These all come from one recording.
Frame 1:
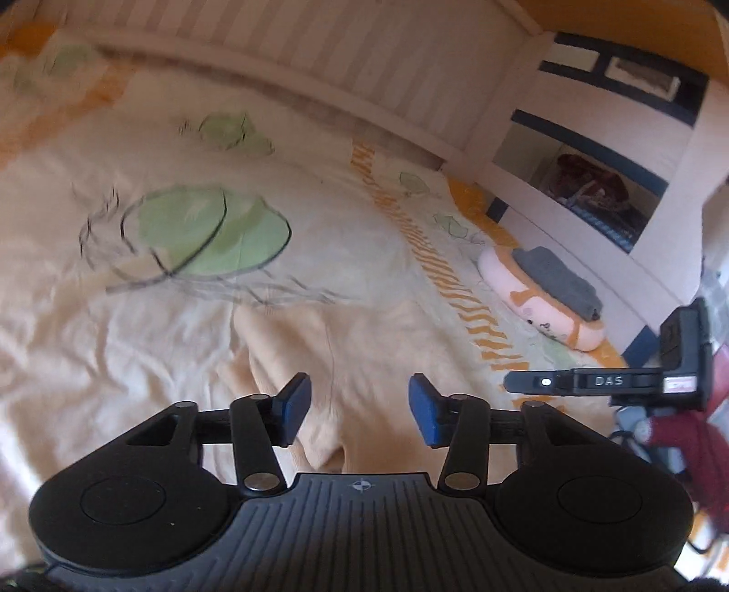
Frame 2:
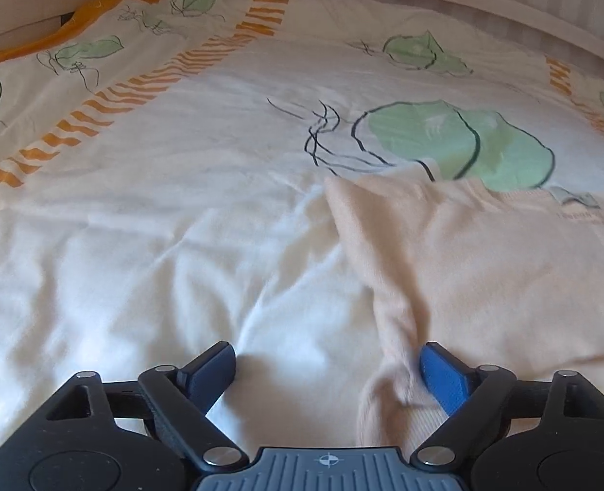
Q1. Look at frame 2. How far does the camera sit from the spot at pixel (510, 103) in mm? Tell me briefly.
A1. Roughly 502 mm from the viewpoint.

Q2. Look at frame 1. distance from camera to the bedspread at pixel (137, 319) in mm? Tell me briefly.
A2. Somewhere near 222 mm.

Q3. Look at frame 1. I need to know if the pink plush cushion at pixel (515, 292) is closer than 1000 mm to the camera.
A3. yes

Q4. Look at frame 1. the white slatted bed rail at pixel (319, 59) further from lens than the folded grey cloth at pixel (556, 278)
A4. yes

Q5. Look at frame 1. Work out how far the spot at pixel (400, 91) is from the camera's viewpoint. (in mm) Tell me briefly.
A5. The depth is 1099 mm.

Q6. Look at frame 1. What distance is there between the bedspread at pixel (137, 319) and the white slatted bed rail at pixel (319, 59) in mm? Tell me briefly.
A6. Best guess: 1106 mm.

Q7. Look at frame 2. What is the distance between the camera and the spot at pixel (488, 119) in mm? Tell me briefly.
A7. About 398 mm.

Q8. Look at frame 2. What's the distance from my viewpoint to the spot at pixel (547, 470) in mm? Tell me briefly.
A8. I'd say 45 mm.

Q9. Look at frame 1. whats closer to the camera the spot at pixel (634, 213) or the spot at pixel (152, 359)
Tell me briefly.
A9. The spot at pixel (152, 359) is closer to the camera.

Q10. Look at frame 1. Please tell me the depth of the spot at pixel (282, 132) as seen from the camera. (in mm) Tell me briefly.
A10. Its depth is about 899 mm.

